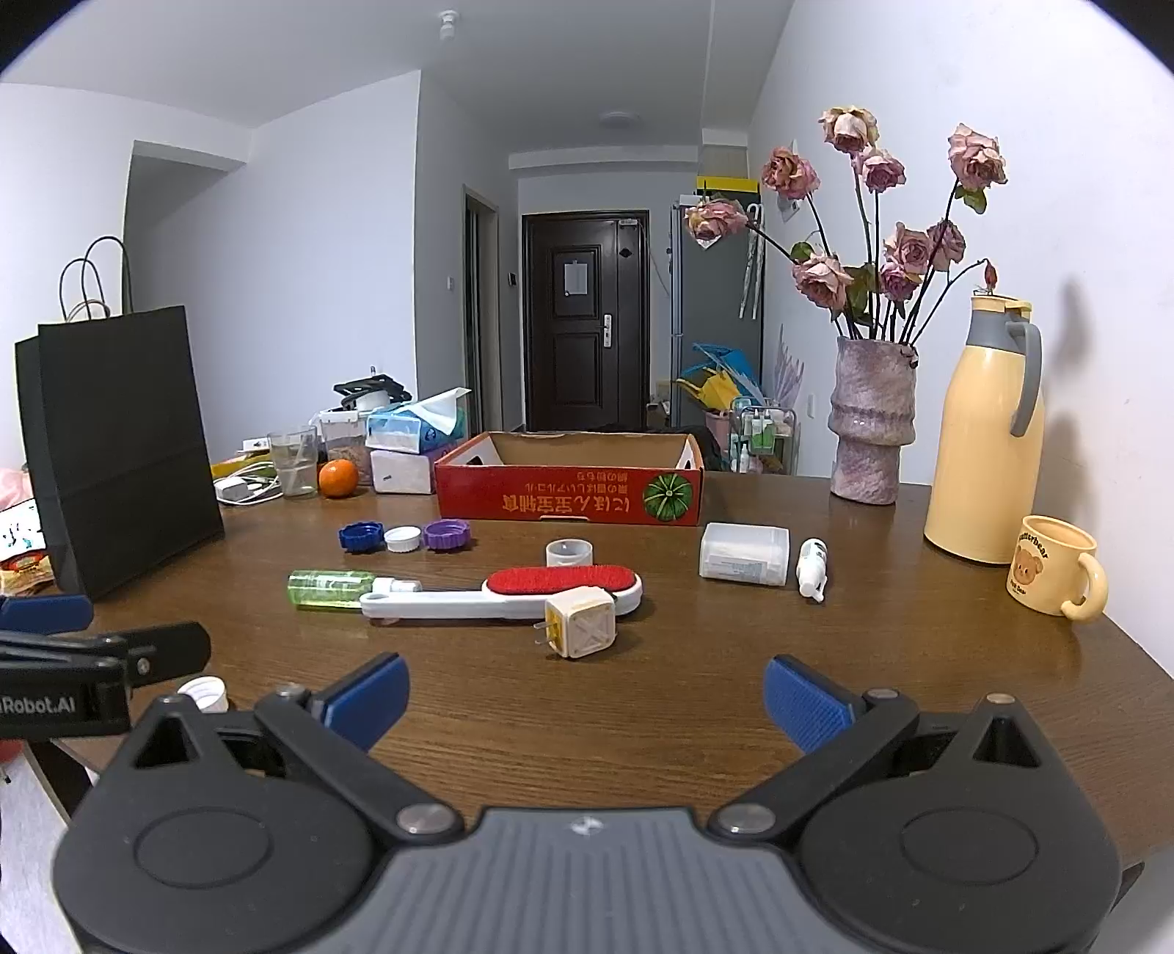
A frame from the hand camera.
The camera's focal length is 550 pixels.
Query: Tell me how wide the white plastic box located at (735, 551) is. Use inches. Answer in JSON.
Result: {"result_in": 3.2}
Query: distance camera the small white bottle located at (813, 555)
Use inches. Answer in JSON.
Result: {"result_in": 19.4}
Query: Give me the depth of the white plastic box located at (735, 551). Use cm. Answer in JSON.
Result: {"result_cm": 49.5}
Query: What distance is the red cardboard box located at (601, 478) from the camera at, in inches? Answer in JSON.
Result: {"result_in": 25.1}
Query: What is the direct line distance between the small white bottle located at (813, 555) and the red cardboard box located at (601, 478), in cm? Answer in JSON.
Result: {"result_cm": 26.1}
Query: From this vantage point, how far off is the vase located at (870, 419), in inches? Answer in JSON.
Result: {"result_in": 27.0}
